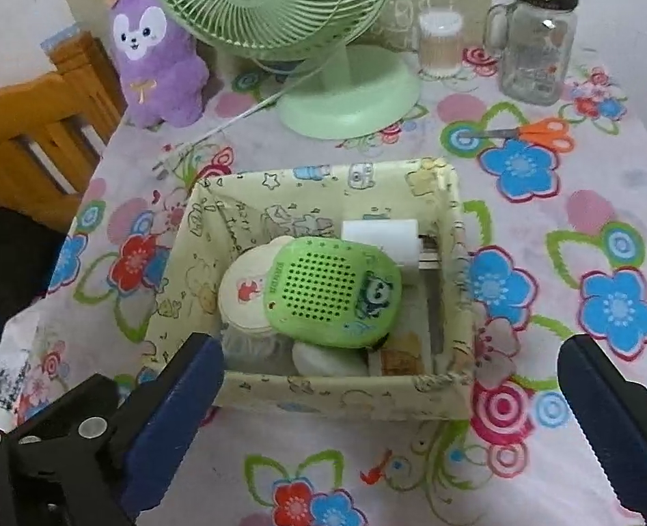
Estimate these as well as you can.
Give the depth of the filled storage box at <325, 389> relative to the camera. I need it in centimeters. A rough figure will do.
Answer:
21 cm.
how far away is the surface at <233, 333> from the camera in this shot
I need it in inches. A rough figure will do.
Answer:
13 in.
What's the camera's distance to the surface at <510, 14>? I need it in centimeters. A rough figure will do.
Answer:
35 cm.
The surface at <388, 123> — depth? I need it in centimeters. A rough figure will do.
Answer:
44 cm.
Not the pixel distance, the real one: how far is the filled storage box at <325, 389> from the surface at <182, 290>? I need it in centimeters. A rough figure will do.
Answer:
13 cm.
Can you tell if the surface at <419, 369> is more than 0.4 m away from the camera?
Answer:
No.
